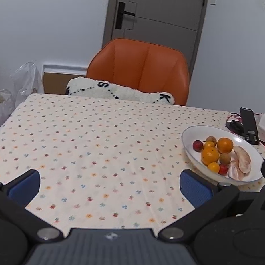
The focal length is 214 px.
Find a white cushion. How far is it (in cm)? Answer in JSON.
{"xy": [119, 93], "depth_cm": 90.9}
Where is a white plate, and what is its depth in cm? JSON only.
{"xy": [189, 134], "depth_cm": 46.0}
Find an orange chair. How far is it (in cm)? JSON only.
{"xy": [142, 67], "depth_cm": 98.4}
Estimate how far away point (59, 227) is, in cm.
24.7
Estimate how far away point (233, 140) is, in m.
0.469
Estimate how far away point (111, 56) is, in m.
0.976
